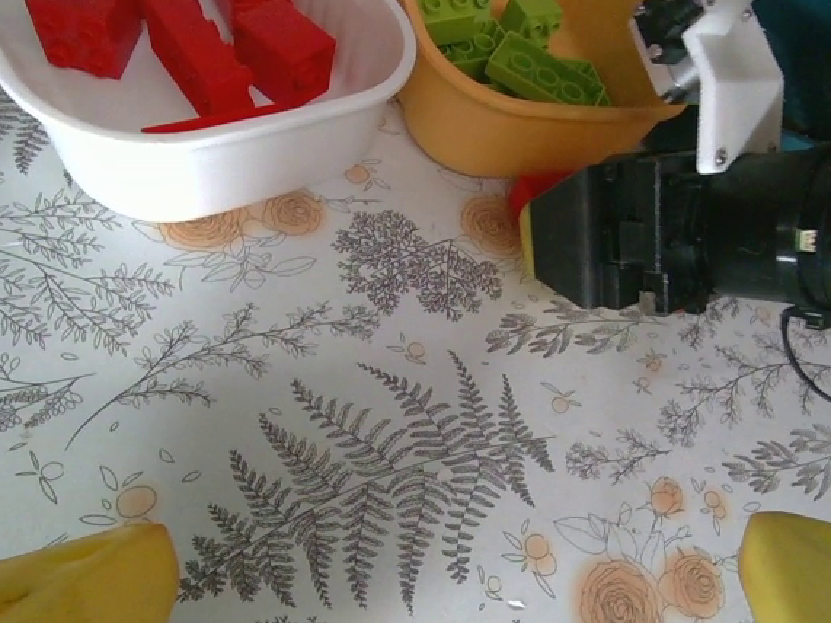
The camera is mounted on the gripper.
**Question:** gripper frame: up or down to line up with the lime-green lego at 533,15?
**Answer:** Up

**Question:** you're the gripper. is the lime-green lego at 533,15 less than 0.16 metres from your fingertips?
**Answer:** No

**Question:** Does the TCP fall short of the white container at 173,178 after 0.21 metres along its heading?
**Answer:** No

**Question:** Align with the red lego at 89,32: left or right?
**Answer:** Left

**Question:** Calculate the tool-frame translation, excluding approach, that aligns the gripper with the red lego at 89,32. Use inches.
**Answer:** Left by 6.3 inches, up by 3.4 inches

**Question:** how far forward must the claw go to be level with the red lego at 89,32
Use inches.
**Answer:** Around 8.4 inches

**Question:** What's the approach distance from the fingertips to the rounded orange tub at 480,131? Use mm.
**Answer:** Around 226 millimetres

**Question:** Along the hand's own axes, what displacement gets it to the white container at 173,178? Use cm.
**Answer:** Left by 10.6 centimetres, up by 3.4 centimetres, forward by 15.0 centimetres

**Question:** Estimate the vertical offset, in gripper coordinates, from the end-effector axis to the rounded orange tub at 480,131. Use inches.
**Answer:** Up by 1.7 inches

